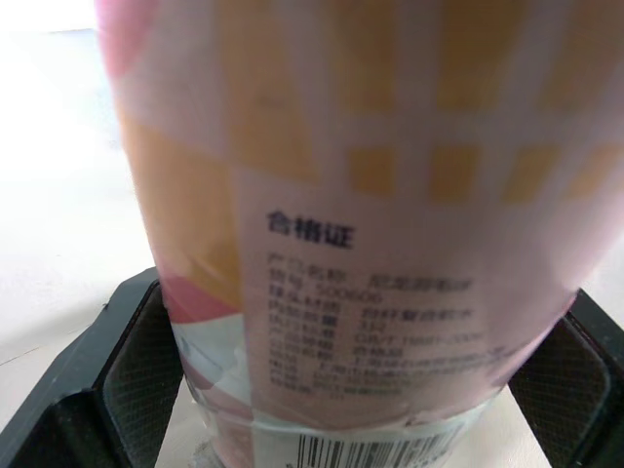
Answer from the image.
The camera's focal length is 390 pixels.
Q1. Give me the range from the camera to the spot at <243, 392>.
(A) 2 inches
(B) 4 inches
A1. A

Q2. How far from the spot at <546, 411> is the gripped tube at pixel <350, 195>?
(A) 24 inches
(B) 11 inches
(C) 2 inches
(D) 5 inches
A2. C

Q3. What is the distance between the camera and the spot at <157, 341>?
(A) 3 inches
(B) 13 inches
(C) 1 inch
(D) 6 inches
A3. A

Q4. Assess if the gripped tube at pixel <350, 195> is at a larger distance from the camera than the spot at <177, 336>.
(A) Yes
(B) No
A4. B

Q5. If I'm looking through this camera, how far away is the spot at <253, 410>?
(A) 2 inches
(B) 4 inches
A5. A

